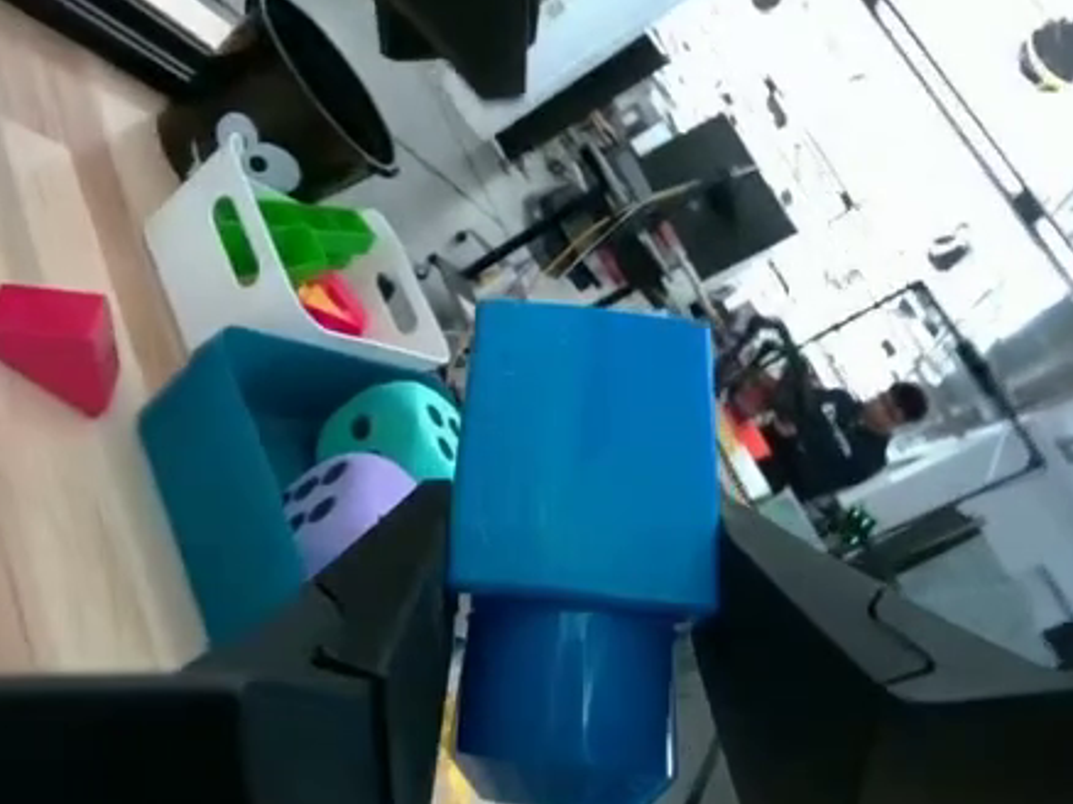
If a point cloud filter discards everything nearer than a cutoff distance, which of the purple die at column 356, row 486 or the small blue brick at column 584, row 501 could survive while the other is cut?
the purple die
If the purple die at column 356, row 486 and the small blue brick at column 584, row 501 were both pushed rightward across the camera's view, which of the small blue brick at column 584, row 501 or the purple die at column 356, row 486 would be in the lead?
the small blue brick
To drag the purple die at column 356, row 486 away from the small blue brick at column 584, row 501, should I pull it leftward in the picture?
yes
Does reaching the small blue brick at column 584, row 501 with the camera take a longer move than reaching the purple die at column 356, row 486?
no
